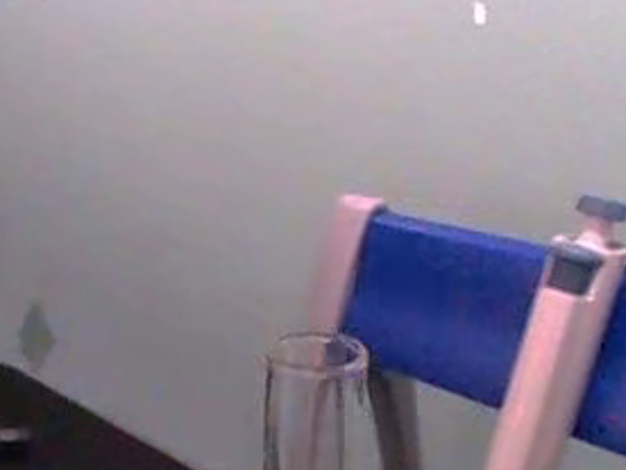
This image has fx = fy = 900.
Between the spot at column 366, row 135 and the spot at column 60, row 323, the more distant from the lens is the spot at column 60, row 323.
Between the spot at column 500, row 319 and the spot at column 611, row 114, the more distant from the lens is the spot at column 611, row 114.
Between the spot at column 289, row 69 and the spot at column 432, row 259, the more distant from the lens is the spot at column 289, row 69.
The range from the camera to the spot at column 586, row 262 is 0.314 metres.
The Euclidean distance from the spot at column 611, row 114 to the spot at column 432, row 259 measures 0.126 metres.
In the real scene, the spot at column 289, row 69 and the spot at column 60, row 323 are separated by 0.387 metres, point to point.
